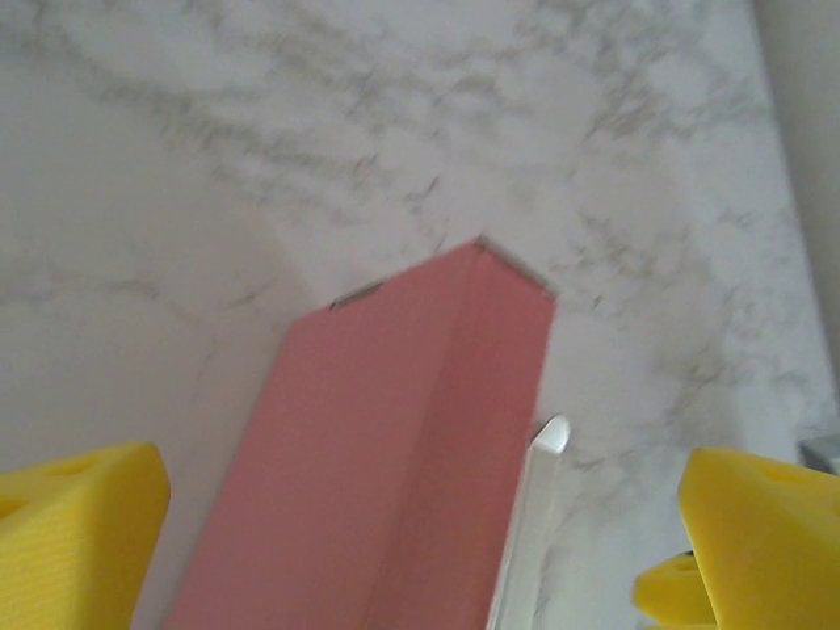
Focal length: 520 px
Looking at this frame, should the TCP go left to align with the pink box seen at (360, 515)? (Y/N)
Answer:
Y
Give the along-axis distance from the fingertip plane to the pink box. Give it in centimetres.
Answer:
about 0.8 cm
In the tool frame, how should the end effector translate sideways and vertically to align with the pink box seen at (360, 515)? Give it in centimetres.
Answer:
left by 1.4 cm, then down by 2.2 cm
